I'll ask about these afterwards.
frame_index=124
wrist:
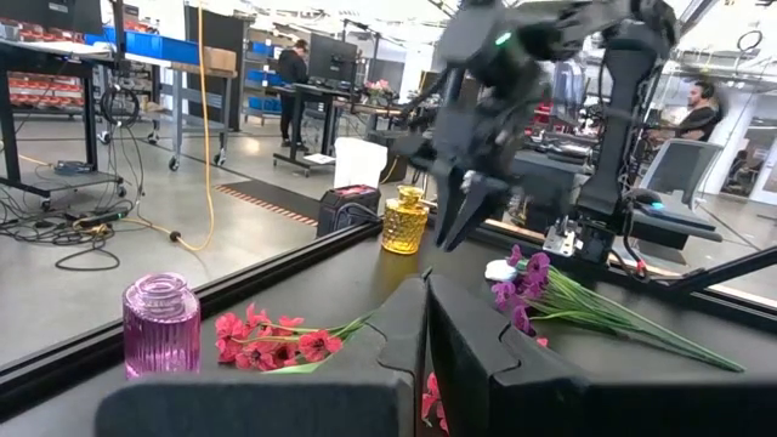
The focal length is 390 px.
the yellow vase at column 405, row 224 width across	68 mm
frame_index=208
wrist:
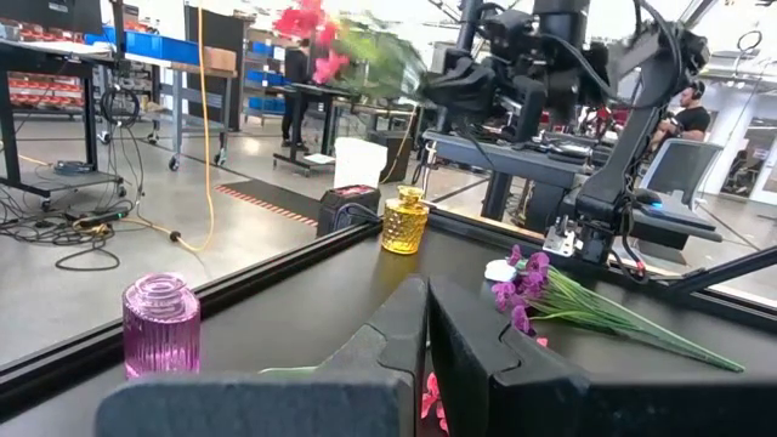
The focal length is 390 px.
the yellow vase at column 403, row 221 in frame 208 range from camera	622 mm
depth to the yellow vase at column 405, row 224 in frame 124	623 mm
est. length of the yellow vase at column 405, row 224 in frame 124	111 mm
